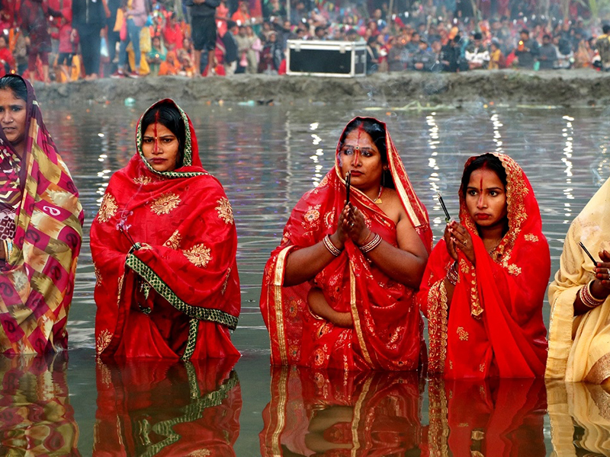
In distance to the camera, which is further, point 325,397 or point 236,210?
point 236,210

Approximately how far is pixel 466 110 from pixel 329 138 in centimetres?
1239

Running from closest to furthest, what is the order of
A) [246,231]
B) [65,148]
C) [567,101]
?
[246,231]
[65,148]
[567,101]

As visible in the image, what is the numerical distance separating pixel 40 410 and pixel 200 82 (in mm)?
40214

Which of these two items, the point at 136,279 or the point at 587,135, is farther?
the point at 587,135

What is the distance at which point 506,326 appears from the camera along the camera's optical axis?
918cm

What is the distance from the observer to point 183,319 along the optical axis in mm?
10497

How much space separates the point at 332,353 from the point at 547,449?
2174 mm

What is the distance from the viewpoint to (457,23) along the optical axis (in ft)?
185

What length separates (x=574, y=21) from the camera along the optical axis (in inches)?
2304

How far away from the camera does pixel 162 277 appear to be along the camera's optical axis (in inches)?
387

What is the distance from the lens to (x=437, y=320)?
9441 millimetres

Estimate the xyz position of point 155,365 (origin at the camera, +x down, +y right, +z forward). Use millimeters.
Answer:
(631, -691, 10269)

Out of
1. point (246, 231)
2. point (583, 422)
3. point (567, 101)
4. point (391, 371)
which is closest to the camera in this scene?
point (583, 422)

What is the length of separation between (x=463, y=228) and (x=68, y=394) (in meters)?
1.81

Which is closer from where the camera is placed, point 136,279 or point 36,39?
point 136,279

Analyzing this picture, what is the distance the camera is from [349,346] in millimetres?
9837

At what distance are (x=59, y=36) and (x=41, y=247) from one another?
130 ft

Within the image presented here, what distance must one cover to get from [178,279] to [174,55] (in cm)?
4231

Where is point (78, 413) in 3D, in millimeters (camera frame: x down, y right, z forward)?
(738, -905, 8885)

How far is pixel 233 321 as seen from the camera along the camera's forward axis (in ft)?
34.4

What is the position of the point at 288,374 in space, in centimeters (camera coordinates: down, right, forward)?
(66, -7, 1002)

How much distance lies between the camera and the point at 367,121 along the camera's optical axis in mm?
9713
